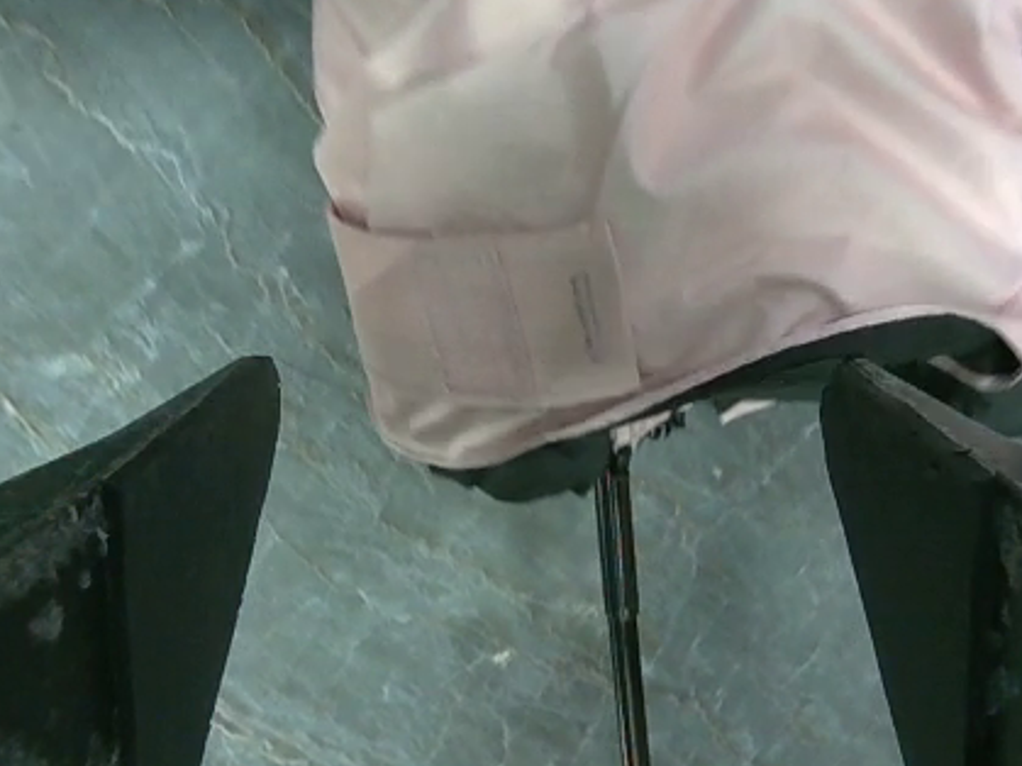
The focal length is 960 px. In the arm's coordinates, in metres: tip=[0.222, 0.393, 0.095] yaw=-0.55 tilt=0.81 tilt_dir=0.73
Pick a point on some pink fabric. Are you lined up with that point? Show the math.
Pink fabric: pixel (671, 132)
Going straight down, the gripper lands at: (526, 365)
Error right in the picture ≈ 0.021 m
Error up in the picture ≈ 0.039 m
Picture right, in the arm's axes = (cos(yaw), sin(yaw)) = (cos(-0.55), sin(-0.55)) = (0.853, -0.523)
Picture up, in the arm's axes = (-sin(yaw), cos(yaw)) = (0.523, 0.853)
Move = error right * picture right + error up * picture up = 0.021 * (0.853, -0.523) + 0.039 * (0.523, 0.853) = (0.038, 0.022) m
Goal = tip + move = (0.222, 0.393) + (0.038, 0.022) = (0.260, 0.415) m
Length of the move = sqrt(0.038^2 + 0.022^2) = 0.044 m
Lined up (within 0.02 m)? 0.044 >= 0.02, so no
